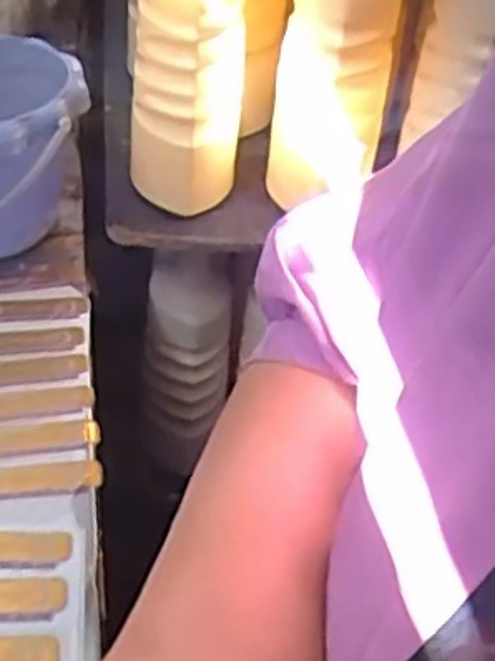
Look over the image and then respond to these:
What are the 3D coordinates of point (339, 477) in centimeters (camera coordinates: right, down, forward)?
(3.2, 5.2, 33.0)

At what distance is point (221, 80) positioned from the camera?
63.4 cm

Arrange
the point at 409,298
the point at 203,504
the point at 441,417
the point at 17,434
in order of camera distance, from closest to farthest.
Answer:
1. the point at 441,417
2. the point at 409,298
3. the point at 203,504
4. the point at 17,434

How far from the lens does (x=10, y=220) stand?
2.112ft

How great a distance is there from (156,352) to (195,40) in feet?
0.927

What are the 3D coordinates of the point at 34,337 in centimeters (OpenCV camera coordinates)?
(-13.8, 0.5, 60.2)

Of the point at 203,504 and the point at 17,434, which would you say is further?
the point at 17,434

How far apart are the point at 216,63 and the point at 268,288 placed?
0.277m

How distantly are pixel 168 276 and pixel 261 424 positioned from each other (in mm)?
411

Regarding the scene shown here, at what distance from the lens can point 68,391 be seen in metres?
0.562

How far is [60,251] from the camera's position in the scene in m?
0.681

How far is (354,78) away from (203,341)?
0.252 metres

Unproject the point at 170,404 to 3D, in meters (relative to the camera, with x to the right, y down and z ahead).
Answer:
(-0.067, 0.064, 0.814)

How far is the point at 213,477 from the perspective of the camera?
0.360m

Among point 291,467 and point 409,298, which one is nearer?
point 409,298

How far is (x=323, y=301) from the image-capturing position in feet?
1.303

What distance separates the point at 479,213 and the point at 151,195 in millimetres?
437

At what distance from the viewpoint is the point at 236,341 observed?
790 millimetres

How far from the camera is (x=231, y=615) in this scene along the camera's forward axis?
280 millimetres

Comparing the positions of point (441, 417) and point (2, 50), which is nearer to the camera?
point (441, 417)

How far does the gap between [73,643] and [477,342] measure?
26.0 cm

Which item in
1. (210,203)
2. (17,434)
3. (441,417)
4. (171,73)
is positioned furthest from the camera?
(210,203)

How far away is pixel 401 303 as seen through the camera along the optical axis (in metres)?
0.310
